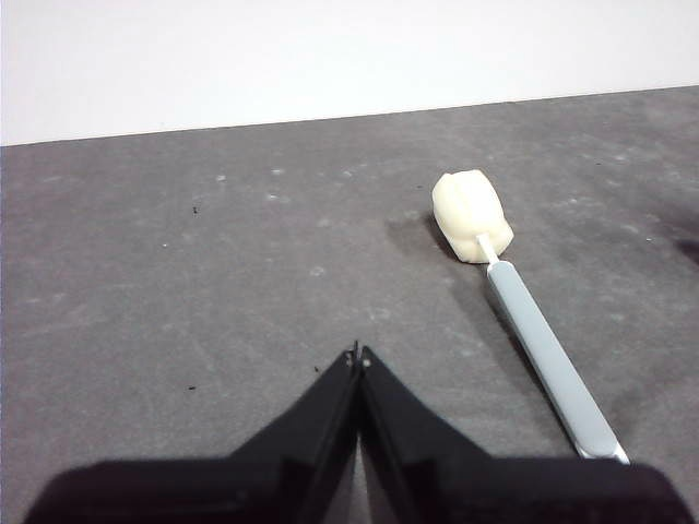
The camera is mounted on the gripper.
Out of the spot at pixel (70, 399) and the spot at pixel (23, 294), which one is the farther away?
The spot at pixel (23, 294).
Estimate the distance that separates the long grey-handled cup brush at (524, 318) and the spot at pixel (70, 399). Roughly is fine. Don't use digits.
Twenty-seven centimetres.
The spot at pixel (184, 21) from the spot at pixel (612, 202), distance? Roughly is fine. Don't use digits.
Fifty-five centimetres.
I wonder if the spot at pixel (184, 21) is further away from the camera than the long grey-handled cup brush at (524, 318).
Yes.
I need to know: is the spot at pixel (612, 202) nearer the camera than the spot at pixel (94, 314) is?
No.
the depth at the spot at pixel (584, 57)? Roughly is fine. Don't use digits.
Eighty-one centimetres.
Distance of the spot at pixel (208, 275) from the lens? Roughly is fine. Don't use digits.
Thirty-eight centimetres.
